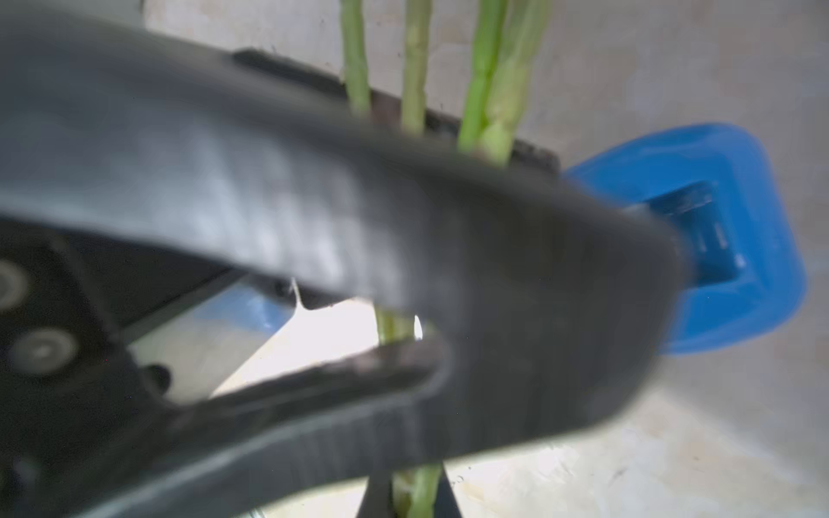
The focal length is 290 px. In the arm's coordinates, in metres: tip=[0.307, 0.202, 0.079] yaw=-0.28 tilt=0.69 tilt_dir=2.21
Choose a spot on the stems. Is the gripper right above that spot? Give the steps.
Stems: at (417, 489)
Going straight down, the gripper lands at: (482, 365)
Gap right in the picture ≈ 0.016 m (measured in the arm's xy plane; from this camera angle, the point appears left of the landing spot)
Gap up in the picture ≈ 0.005 m (measured in the arm's xy plane; from this camera angle, the point appears below the landing spot)
Picture right, in the arm's axes = (cos(yaw), sin(yaw)) = (cos(-0.28), sin(-0.28)) = (0.961, -0.276)
Picture up, in the arm's axes = (-sin(yaw), cos(yaw)) = (0.276, 0.961)
Move = gap right * picture right + gap up * picture up = 0.016 * (0.961, -0.276) + 0.005 * (0.276, 0.961) = (0.017, 0.000) m
New position = tip + move = (0.307, 0.202) + (0.017, 0.000) = (0.324, 0.202) m
Distance to move = sqrt(0.017^2 + 0.000^2) = 0.017 m
Lined up (within 0.02 m)? 0.017 < 0.02, so yes
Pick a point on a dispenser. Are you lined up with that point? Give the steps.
Dispenser: at (739, 252)
Going straight down, the gripper lands at: (482, 365)
Gap right in the picture ≈ 0.076 m
Gap up in the picture ≈ 0.056 m
Picture right, in the arm's axes = (cos(yaw), sin(yaw)) = (cos(-0.28), sin(-0.28)) = (0.961, -0.276)
Picture up, in the arm's axes = (-sin(yaw), cos(yaw)) = (0.276, 0.961)
Move = gap right * picture right + gap up * picture up = 0.076 * (0.961, -0.276) + 0.056 * (0.276, 0.961) = (0.088, 0.033) m
New position = tip + move = (0.307, 0.202) + (0.088, 0.033) = (0.395, 0.235) m
Distance to move = sqrt(0.088^2 + 0.033^2) = 0.094 m
Lined up (within 0.02 m)? 0.094 >= 0.02, so no
